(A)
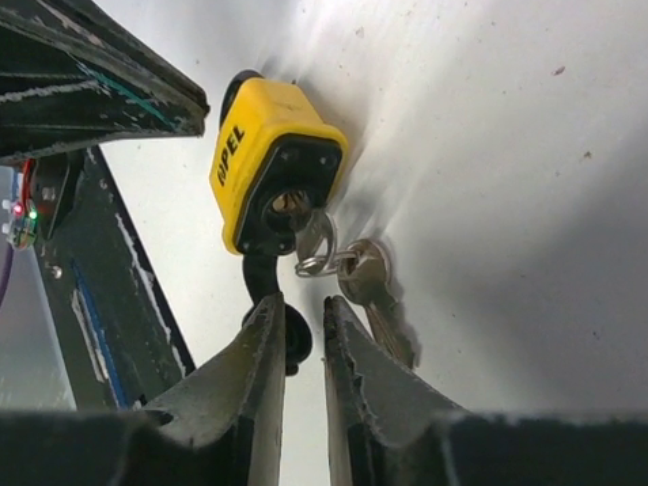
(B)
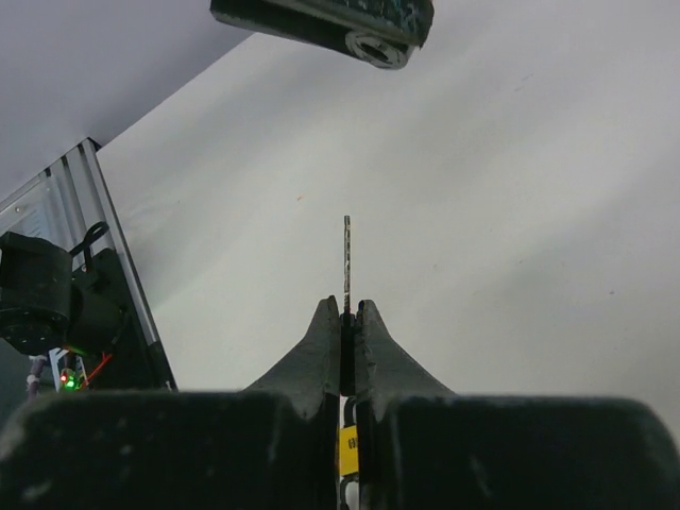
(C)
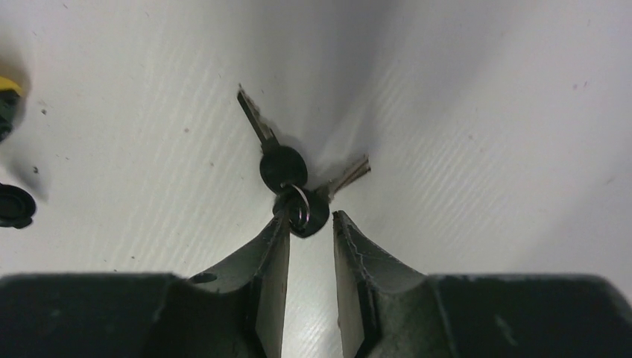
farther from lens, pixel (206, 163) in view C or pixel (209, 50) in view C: pixel (206, 163) in view C
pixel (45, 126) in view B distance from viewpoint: 0.636 meters
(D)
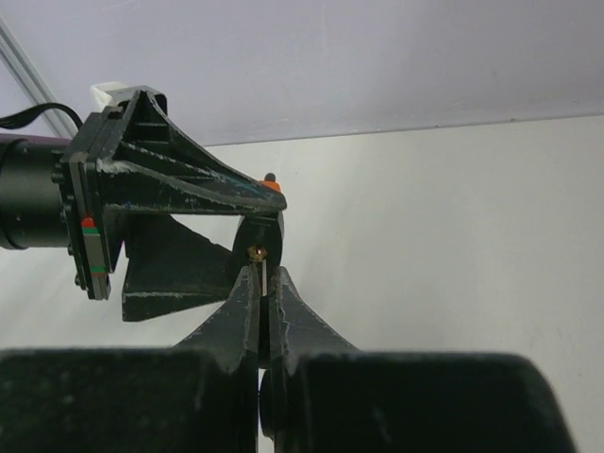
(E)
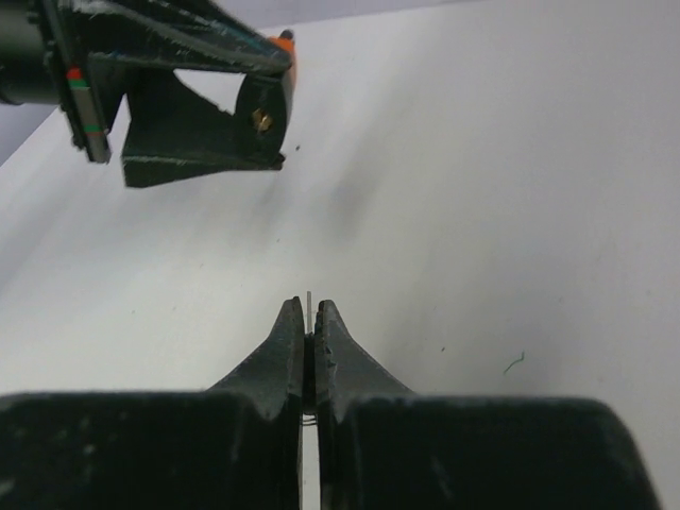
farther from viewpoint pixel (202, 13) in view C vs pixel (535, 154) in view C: pixel (535, 154) in view C
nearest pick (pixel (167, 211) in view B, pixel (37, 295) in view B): pixel (37, 295) in view B
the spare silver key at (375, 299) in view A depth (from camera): 0.166 meters
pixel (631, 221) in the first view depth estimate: 0.117 meters
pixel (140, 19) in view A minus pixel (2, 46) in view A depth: 0.150 meters
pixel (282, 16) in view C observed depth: 0.135 meters
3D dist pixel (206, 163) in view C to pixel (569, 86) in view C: 0.175 meters
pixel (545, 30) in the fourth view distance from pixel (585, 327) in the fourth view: 0.344 meters
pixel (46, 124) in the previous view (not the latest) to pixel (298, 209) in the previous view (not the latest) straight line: 0.583 meters
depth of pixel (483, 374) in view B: 0.355 meters
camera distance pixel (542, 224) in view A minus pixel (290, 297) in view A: -0.068 meters
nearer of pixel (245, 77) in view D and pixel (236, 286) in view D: pixel (236, 286) in view D
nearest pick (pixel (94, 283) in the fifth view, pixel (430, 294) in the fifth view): pixel (430, 294) in the fifth view
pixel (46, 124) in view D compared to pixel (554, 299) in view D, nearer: pixel (554, 299) in view D
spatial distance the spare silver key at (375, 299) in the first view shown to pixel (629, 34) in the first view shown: 0.088 meters
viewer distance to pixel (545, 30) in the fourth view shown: 0.480 meters
